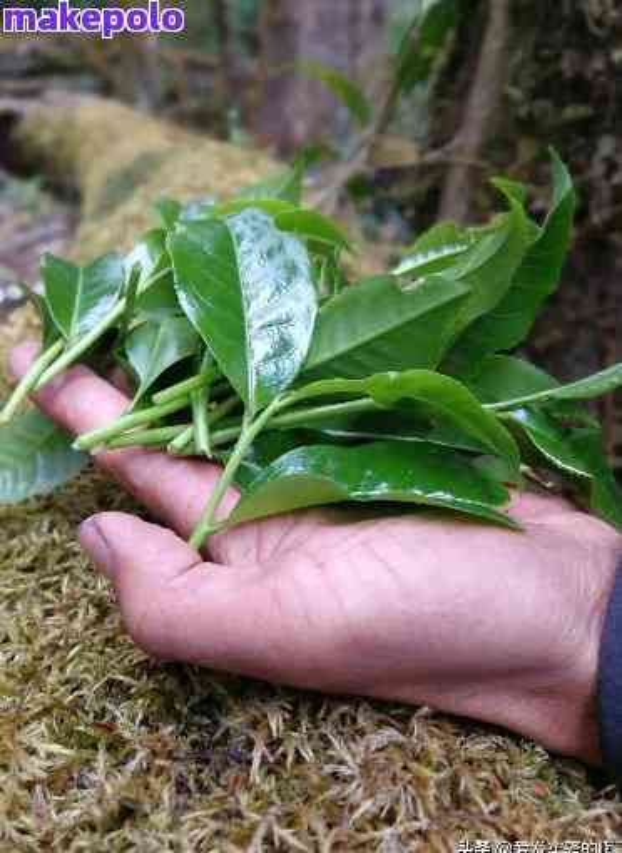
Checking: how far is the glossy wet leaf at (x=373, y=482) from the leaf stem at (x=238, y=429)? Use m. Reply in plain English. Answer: About 0.065 meters.
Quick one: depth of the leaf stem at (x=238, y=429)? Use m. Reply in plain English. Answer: About 0.416 meters.
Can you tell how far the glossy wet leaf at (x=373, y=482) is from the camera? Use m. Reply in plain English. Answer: I'd estimate 0.375 meters.
